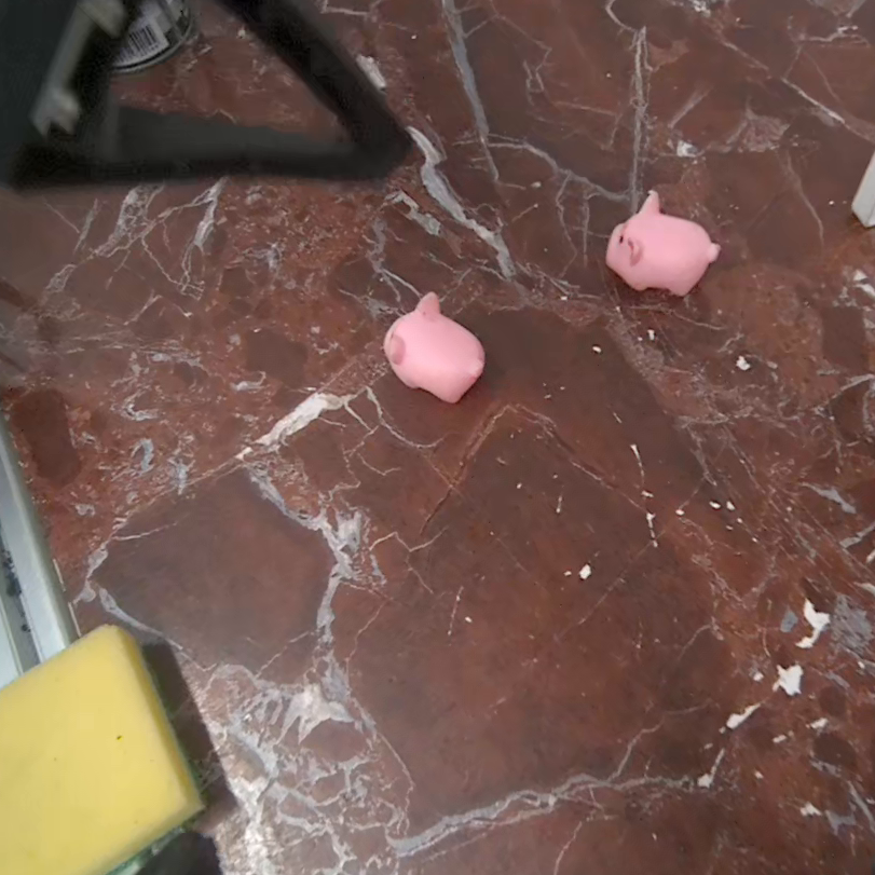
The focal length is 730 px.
Identify which is larger in the physical world, the pig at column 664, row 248 or the yellow sponge. The yellow sponge
right or left: where does the pig have to go to get to the yellow sponge? Left
When the yellow sponge is moved to the pig, is the motion up or down in the image? Up
